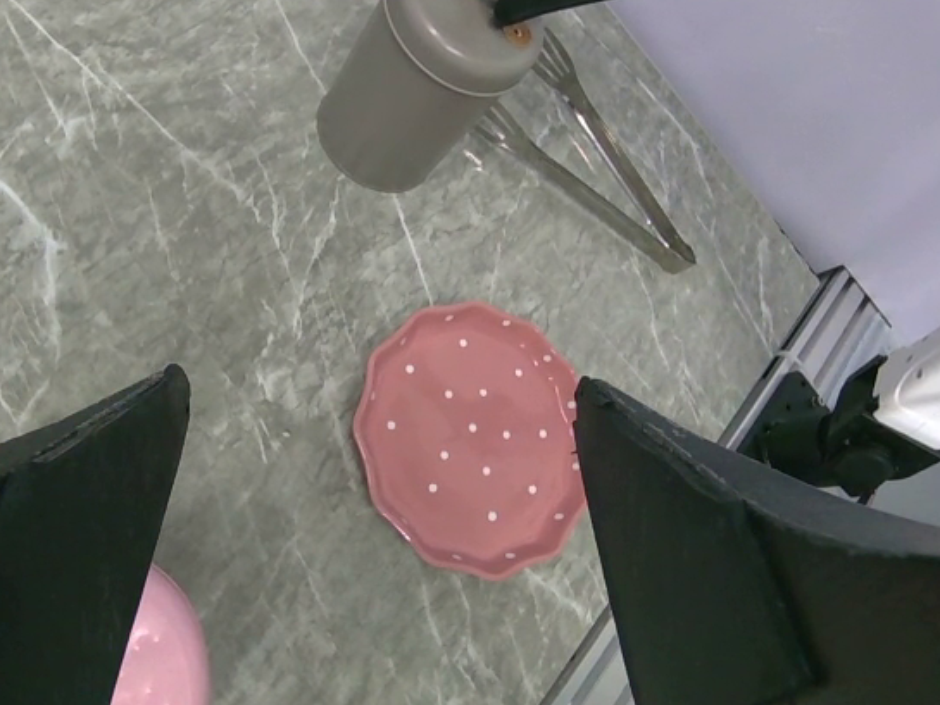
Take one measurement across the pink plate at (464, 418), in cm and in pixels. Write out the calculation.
Physical size ~ 19.1 cm
Opposite edges: (457, 305), (477, 575)
Apparent size = sqrt((477 - 457)**2 + (575 - 305)**2) = 271 px
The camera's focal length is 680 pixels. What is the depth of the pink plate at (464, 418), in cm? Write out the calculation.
Distance = focal length * physical size / apparent size = 680 * 19.1 / 271 = 47.9 cm
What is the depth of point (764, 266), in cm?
72.5
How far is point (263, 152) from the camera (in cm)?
50.6
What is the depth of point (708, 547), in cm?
8.3
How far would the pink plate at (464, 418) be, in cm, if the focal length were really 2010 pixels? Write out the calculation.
Distance = focal length * physical size / apparent size = 2010 * 19.1 / 271 = 141.7 cm
